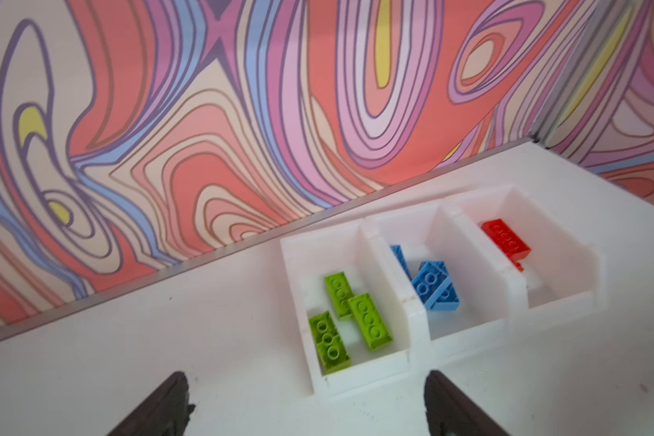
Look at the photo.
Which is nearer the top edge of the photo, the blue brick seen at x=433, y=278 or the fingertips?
the blue brick seen at x=433, y=278
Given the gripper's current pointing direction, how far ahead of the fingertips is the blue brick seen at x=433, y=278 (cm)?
approximately 22.3 cm
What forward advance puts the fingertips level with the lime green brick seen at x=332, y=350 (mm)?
approximately 167 mm
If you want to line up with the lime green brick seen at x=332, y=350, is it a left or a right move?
right
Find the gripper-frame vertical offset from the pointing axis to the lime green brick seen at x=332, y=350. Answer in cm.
down 17.1 cm
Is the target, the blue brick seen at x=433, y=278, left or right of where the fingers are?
right
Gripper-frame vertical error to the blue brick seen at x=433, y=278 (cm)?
down 11.5 cm
